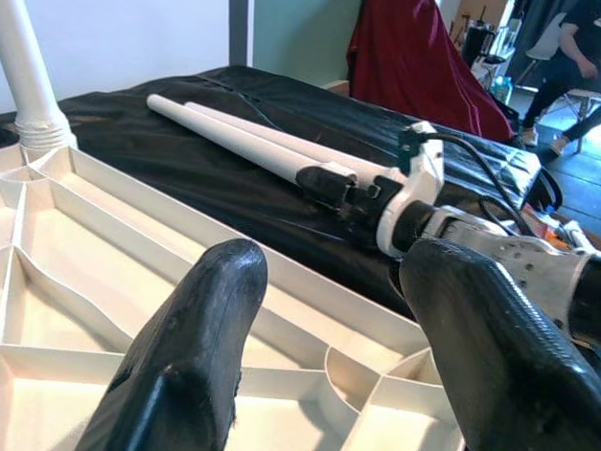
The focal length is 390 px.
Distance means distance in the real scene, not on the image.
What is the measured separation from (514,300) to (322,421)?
0.20 m

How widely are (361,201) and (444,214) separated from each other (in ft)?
0.26

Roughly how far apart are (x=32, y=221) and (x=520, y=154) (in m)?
0.74

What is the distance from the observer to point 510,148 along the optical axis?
71.8cm

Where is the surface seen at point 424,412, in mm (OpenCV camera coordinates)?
(79, 120, 251)

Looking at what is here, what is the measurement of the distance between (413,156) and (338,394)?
211 millimetres

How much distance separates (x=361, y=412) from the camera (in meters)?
0.23

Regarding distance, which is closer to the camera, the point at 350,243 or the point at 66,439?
the point at 66,439

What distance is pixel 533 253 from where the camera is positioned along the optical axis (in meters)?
0.26

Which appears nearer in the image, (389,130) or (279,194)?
(279,194)

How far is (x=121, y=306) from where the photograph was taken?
0.936 feet

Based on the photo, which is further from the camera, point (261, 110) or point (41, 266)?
point (261, 110)

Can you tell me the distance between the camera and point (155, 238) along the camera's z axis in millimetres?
365

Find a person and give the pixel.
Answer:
(576, 32)

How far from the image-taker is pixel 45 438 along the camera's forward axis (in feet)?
0.69

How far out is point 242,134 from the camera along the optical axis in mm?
531

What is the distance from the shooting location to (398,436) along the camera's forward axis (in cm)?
23.5

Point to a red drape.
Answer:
(413, 51)

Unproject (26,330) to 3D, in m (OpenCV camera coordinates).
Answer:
(-0.181, 0.070, 0.258)
